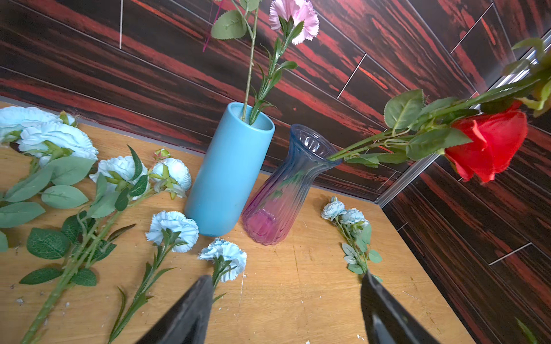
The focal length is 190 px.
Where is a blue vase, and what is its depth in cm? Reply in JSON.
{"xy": [240, 144], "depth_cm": 25.6}
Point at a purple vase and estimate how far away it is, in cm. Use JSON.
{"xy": [268, 216], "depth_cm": 35.7}
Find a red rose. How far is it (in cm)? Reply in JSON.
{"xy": [498, 132], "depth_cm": 17.0}
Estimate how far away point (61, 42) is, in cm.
32.0
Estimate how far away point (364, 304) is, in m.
0.09
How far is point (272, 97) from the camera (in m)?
0.46
